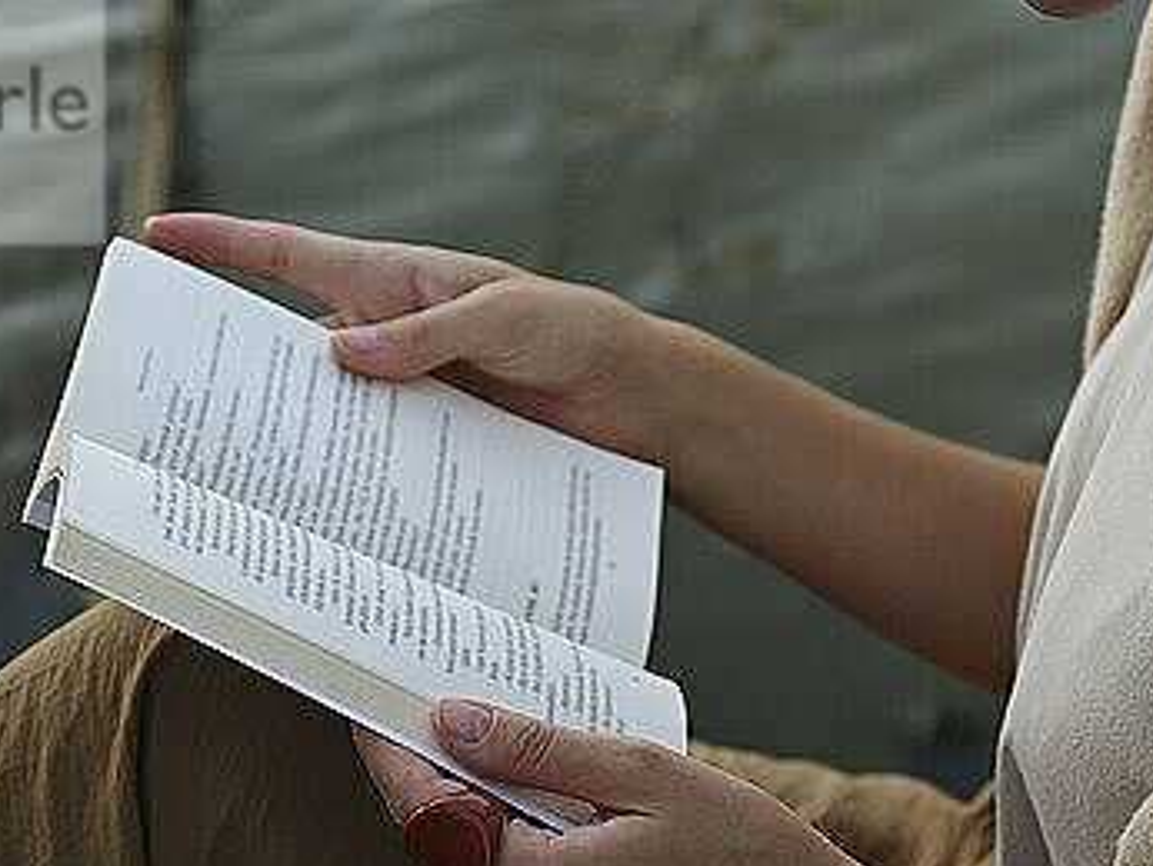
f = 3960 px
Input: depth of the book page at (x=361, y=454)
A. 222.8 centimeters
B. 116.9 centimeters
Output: B
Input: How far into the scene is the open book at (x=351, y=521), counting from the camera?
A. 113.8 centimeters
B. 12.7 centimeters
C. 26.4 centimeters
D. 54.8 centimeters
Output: A
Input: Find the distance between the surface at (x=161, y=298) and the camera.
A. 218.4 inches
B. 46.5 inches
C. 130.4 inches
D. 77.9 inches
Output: B
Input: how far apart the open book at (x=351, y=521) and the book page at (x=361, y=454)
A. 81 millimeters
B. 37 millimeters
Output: B
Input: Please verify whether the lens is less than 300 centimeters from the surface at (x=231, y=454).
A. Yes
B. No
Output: A
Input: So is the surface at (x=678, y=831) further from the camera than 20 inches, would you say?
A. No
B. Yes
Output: B
